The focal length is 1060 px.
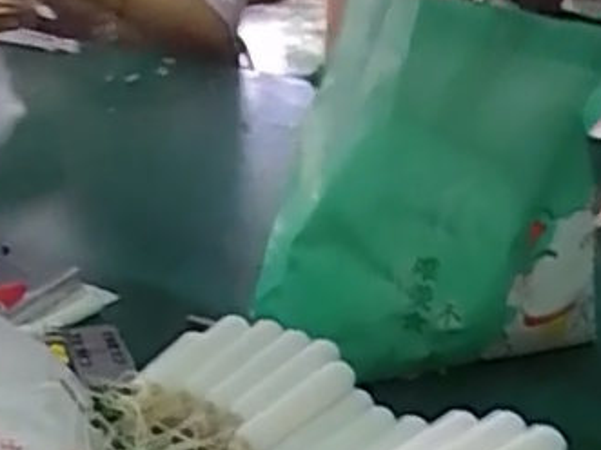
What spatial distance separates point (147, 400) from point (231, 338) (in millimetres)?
67

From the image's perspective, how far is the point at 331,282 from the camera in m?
0.678

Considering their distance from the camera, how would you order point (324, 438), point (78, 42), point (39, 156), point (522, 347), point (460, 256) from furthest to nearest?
point (78, 42) → point (39, 156) → point (522, 347) → point (460, 256) → point (324, 438)

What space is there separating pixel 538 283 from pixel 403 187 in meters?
0.109

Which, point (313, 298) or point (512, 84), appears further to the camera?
point (313, 298)

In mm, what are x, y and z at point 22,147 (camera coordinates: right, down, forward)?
(-329, -92, 1249)

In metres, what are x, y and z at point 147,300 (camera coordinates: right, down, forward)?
(-0.116, 0.057, 0.799)

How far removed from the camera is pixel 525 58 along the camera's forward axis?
0.579 m

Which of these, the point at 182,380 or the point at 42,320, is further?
the point at 42,320

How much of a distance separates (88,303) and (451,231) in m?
0.288

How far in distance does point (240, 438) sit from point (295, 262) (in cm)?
16.7

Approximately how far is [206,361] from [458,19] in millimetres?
237

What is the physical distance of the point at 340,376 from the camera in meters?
0.602

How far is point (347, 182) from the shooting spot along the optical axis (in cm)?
66.2

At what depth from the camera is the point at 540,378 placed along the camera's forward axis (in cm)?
69.0

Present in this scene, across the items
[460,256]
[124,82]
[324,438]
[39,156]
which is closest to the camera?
[324,438]

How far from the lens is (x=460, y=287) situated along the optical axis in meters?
0.648

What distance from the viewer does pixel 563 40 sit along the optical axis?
1.884ft

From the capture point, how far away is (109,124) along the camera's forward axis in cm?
130.7

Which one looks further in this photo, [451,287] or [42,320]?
[42,320]

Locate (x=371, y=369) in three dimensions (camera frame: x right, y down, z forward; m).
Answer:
(0.045, 0.091, 0.670)

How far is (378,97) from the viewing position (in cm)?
64.8

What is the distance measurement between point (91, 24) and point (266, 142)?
1.758ft
